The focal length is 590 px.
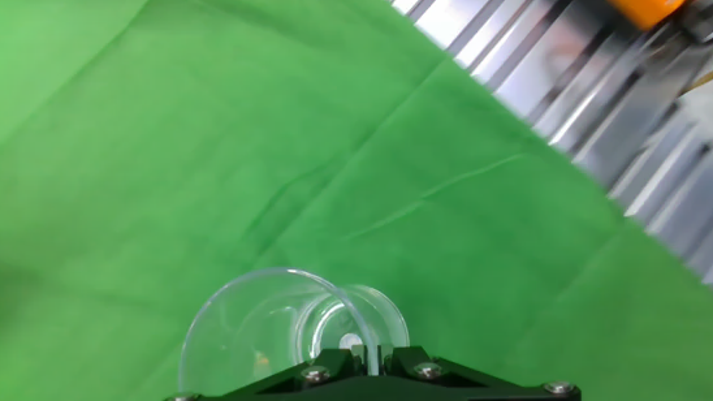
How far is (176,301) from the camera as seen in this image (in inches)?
13.94

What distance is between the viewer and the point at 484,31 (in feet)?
1.324

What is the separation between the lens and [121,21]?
0.381 m

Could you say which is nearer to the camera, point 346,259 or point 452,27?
point 346,259

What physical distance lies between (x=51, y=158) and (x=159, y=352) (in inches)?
5.22

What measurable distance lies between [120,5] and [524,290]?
12.47 inches

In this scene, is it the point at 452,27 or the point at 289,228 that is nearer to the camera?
the point at 289,228

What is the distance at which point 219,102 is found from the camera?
1.242 feet

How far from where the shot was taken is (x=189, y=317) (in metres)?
0.353

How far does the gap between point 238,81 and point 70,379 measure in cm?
20.1

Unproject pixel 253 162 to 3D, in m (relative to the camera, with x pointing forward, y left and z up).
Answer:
(0.374, 0.065, 0.024)

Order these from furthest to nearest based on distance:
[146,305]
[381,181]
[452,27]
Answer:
[452,27], [381,181], [146,305]

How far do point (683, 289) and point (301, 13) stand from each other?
316 millimetres

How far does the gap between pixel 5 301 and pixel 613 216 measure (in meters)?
0.377

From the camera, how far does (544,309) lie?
0.374 m

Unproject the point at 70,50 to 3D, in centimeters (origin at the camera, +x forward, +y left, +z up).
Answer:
(37.4, 17.7, 9.3)

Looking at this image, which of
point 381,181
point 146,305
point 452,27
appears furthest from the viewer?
point 452,27

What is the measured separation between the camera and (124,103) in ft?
1.220

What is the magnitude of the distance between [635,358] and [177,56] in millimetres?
352

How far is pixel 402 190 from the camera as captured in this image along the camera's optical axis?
0.378 m

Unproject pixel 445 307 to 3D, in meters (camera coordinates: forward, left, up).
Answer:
(0.367, -0.056, -0.067)

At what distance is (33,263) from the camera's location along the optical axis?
349 millimetres

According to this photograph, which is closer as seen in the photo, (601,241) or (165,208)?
(165,208)
